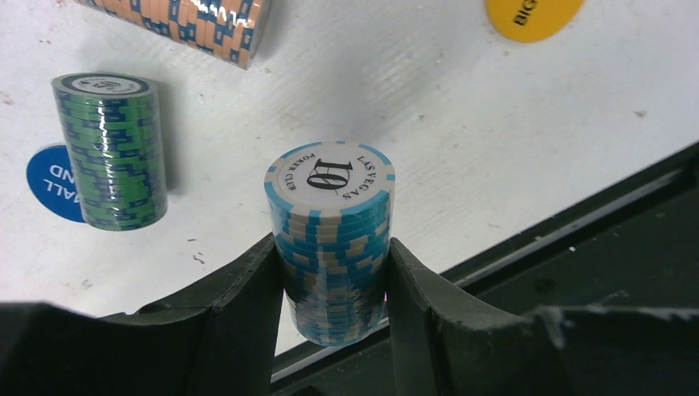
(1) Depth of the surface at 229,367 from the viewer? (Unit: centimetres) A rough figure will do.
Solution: Approx. 8 centimetres.
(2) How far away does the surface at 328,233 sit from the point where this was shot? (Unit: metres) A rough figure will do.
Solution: Approx. 0.10 metres.
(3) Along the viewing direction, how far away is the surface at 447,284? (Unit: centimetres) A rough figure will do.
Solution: Approx. 9 centimetres.
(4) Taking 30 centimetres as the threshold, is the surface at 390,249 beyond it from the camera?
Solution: No.
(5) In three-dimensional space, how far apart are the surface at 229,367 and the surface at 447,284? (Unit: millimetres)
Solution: Approx. 55 millimetres.
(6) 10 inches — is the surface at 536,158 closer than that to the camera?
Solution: Yes.
